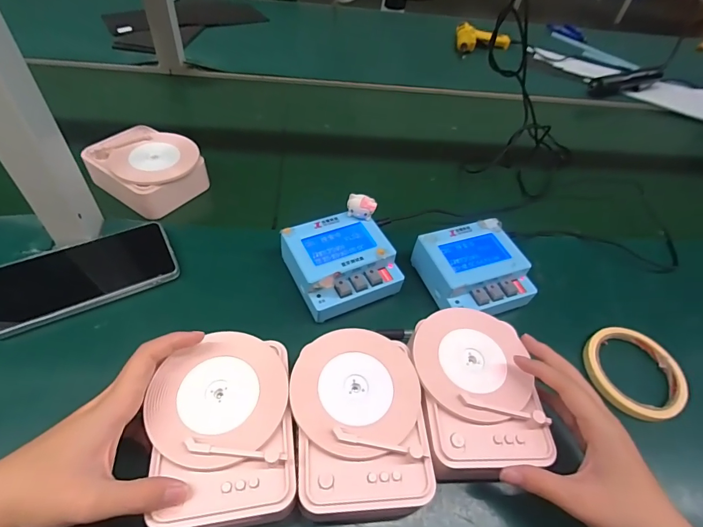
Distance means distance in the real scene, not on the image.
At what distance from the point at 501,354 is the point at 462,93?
48.8 cm

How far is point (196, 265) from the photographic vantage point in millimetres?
422

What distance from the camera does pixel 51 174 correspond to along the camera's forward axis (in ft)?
1.163

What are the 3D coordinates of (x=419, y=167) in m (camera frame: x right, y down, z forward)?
(0.109, -0.152, 0.621)

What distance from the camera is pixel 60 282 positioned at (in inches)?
16.80

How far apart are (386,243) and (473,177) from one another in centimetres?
26.3

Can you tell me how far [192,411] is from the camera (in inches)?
11.17

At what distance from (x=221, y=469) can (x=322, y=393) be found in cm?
8.5

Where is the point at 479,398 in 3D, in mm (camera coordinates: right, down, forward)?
(102, 107, 311)

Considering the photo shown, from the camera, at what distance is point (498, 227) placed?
17.42 inches

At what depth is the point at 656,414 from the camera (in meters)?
0.354

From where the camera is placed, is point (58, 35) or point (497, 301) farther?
point (58, 35)

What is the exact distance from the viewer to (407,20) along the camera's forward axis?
1006 millimetres

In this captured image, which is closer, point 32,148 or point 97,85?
point 32,148

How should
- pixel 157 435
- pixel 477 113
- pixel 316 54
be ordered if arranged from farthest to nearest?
1. pixel 316 54
2. pixel 477 113
3. pixel 157 435

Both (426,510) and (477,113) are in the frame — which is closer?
(426,510)

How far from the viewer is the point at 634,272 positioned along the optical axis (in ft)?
1.551

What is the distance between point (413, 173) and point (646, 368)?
383mm

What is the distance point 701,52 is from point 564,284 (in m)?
1.145

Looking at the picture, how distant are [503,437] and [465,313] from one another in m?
0.108

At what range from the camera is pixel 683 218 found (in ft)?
2.766

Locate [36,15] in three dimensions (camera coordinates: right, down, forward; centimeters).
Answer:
(-57.0, -44.9, 70.4)

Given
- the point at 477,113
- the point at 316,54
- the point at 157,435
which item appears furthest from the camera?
the point at 316,54
